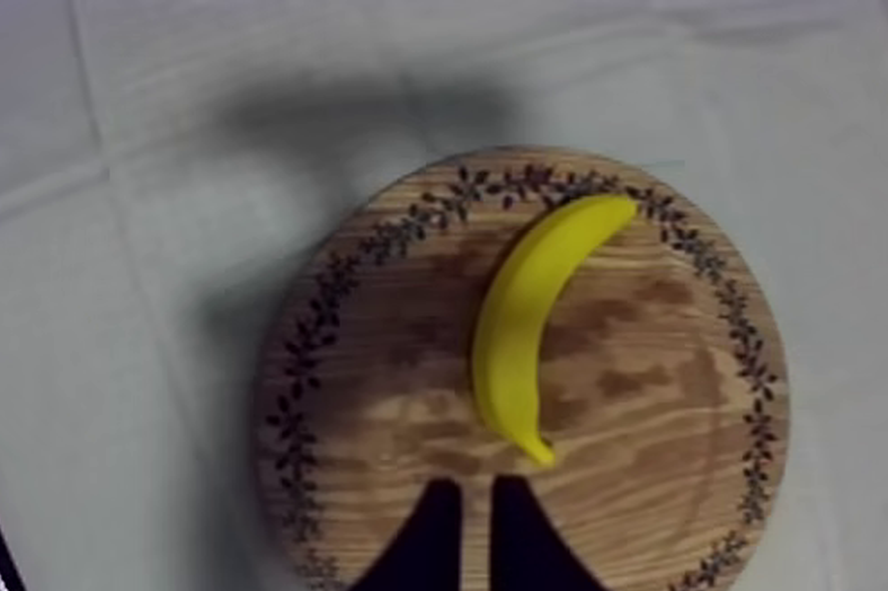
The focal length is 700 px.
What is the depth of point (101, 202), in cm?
32.4
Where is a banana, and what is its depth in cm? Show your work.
Location: (581, 223)
Endpoints: (501, 434), (578, 200)
Size in pixels = sqrt((578 - 501)^2 + (434 - 200)^2) = 246 px
Real size ≈ 12.5 cm
Depth = focal length * real size / size in pixels = 700 * 12.5 / 246 = 35.6 cm
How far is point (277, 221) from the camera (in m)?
0.347
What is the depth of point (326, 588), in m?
0.345
